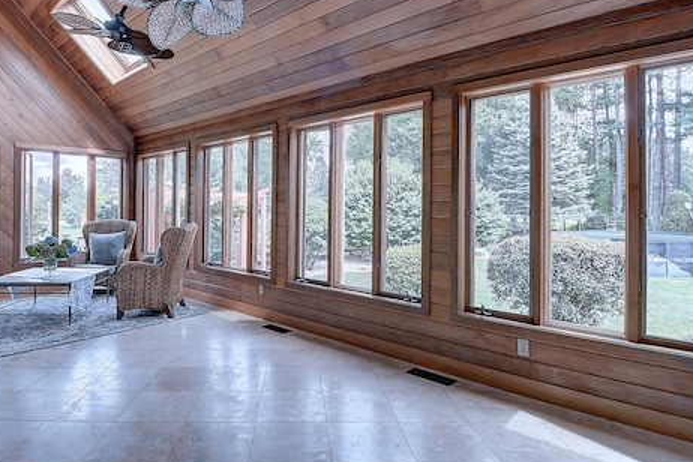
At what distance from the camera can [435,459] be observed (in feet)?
8.04

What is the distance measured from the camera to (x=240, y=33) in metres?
4.12

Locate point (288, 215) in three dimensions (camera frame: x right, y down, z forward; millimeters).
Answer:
(-677, -187, 4954)

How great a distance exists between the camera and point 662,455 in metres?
2.66

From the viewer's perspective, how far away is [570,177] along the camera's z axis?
3257 mm

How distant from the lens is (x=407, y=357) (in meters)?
3.97

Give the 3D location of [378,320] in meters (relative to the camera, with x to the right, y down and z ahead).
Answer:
(0.28, 0.82, 4.17)

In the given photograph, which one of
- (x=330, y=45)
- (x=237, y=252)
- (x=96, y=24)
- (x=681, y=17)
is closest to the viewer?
(x=681, y=17)

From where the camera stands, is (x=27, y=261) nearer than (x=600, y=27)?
No

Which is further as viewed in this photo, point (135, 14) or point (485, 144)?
point (135, 14)

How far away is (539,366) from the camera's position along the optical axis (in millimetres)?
3309

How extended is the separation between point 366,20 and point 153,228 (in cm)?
533

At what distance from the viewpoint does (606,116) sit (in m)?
3.07

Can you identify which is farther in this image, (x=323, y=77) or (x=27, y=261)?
(x=27, y=261)

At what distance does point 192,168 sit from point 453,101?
4113 millimetres

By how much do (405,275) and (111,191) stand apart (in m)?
5.53

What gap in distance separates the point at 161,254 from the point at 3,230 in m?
2.85

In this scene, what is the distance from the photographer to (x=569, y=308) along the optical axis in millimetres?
3299

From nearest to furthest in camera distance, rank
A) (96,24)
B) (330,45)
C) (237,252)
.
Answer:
(96,24) → (330,45) → (237,252)

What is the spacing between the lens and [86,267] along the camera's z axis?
5670 millimetres

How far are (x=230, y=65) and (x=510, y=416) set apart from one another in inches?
162

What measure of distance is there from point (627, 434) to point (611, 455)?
342 mm

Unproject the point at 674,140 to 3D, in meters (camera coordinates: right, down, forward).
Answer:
(1.98, -0.56, 2.86)
